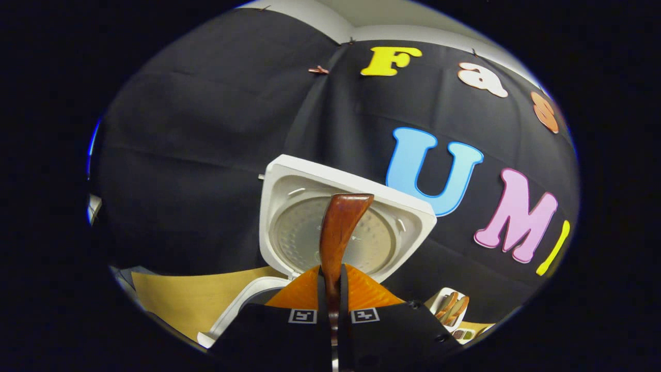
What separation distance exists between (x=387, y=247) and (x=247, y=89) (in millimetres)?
876

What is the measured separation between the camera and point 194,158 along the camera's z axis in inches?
24.59

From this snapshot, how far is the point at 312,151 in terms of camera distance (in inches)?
28.02

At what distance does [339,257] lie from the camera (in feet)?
0.367

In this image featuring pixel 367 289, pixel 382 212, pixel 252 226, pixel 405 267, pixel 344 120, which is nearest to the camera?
pixel 367 289

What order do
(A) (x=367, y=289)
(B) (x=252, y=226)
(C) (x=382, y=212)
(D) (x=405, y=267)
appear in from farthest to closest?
(B) (x=252, y=226) → (D) (x=405, y=267) → (C) (x=382, y=212) → (A) (x=367, y=289)

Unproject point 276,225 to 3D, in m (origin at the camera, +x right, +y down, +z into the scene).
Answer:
(-0.076, 0.054, 0.215)

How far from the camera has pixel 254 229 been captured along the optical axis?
2.257 feet

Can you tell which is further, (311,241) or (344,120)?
(344,120)

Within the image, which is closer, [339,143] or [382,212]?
[382,212]

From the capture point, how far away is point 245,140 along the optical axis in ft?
2.077

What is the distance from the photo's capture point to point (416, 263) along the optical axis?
19.37 inches

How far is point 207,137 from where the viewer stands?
2.018 feet

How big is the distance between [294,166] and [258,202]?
556 mm

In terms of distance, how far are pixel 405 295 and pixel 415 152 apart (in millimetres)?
614

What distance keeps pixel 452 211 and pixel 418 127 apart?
0.339 metres

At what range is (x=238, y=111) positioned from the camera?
24.06 inches

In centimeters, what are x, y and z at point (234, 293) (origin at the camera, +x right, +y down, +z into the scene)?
(-26.9, 32.5, 31.0)

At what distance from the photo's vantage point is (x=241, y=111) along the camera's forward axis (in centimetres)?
61.3

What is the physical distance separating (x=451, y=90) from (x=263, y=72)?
0.836m

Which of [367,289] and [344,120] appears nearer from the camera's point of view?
[367,289]

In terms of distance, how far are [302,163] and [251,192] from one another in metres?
0.566

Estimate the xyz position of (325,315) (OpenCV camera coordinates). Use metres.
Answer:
(-0.003, 0.075, 0.063)
